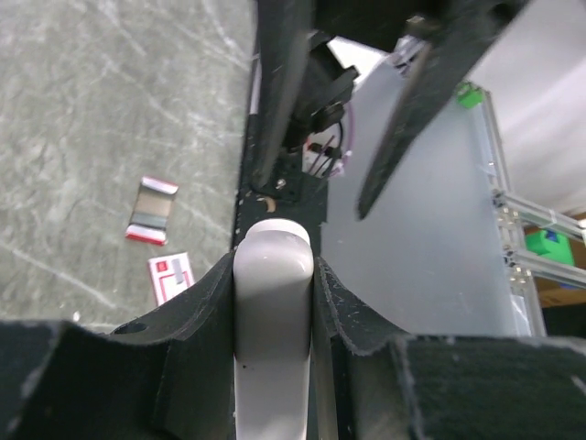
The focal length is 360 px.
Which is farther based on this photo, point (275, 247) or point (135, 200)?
point (135, 200)

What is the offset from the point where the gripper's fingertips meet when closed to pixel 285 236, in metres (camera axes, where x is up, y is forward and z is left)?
(0.012, -0.022, -0.004)

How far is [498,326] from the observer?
22.55 inches

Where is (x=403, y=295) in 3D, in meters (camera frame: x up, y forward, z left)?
(-0.103, 0.501, -0.156)

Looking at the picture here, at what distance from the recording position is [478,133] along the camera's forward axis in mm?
756

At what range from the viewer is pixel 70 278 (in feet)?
1.076

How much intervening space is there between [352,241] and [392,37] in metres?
0.358

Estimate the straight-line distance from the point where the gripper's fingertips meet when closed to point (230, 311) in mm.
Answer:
62

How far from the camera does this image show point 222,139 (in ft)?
1.499

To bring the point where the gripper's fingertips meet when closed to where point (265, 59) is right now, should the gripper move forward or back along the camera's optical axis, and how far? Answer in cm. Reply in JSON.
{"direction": "back", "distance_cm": 2.8}

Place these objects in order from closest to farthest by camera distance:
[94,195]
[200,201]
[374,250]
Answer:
[94,195] → [200,201] → [374,250]

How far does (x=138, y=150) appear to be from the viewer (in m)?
0.400

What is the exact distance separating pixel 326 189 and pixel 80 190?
0.299 metres

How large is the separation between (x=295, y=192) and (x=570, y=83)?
2.689 feet

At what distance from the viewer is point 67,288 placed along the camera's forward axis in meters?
0.324

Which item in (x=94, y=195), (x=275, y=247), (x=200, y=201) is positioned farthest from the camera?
(x=200, y=201)

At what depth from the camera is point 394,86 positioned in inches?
26.35

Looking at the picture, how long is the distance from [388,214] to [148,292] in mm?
354

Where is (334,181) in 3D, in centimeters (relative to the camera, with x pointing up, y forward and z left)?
(5.8, 51.5, -6.1)

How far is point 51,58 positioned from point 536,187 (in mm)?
1401

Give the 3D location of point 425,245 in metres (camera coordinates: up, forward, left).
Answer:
(-0.036, 0.557, -0.208)

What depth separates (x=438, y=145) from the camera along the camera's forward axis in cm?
66.9

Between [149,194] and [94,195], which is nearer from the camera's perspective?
[94,195]

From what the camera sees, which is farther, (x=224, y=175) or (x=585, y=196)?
(x=585, y=196)

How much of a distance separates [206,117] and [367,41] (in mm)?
336

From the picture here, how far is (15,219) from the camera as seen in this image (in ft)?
1.062

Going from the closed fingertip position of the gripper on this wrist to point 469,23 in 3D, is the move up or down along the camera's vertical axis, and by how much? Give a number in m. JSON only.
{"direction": "up", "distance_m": 0.076}
